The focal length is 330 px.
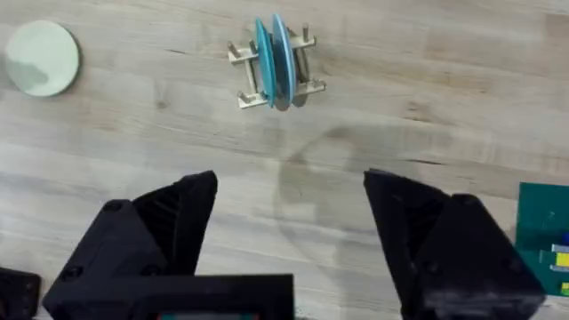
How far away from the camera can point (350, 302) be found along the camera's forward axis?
0.488m

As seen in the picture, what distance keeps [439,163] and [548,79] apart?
19.4 cm

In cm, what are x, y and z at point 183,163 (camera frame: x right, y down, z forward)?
(-15.9, 1.2, 49.5)

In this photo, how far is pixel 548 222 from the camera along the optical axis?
1.532 feet

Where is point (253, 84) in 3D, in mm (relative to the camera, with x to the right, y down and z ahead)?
(-51, -103, 476)

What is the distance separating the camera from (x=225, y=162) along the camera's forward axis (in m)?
0.493

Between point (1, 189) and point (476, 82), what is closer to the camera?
point (476, 82)

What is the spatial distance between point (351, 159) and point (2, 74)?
556 millimetres

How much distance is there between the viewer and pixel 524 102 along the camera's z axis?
1.538ft

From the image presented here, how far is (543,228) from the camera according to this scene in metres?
0.468

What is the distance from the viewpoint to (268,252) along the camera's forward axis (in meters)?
0.493

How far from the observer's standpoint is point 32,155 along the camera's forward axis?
50.6 cm

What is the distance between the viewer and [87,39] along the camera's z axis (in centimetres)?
49.7

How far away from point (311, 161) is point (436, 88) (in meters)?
0.211

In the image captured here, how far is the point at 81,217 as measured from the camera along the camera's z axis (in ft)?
1.657

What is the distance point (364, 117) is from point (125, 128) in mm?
361

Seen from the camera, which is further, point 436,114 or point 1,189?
point 1,189

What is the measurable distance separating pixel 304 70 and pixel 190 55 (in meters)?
0.174

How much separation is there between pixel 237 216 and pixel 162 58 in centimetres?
26.6

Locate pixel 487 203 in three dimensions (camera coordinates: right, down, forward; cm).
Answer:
(29.2, 7.0, 47.6)
